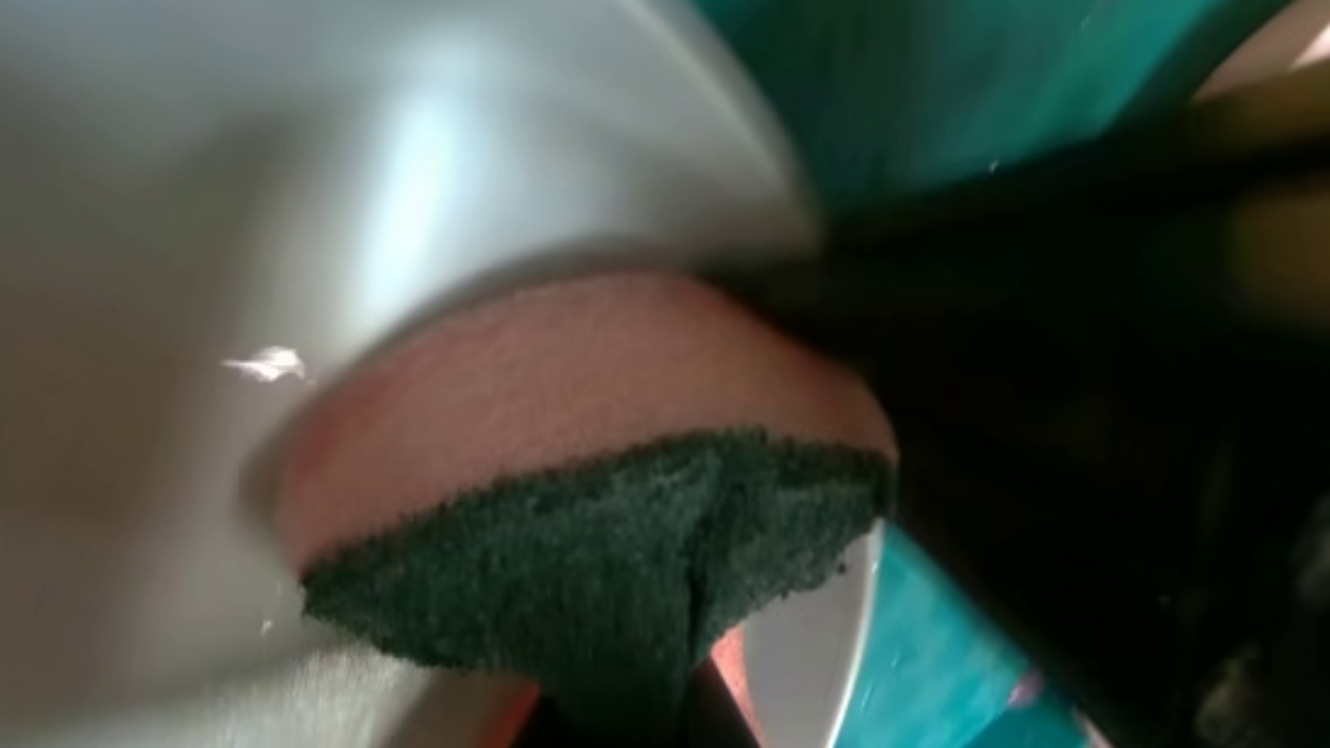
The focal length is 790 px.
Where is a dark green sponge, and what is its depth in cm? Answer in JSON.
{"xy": [571, 578], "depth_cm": 6.9}
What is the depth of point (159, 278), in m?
0.07
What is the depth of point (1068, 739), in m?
0.19
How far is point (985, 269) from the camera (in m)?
0.07
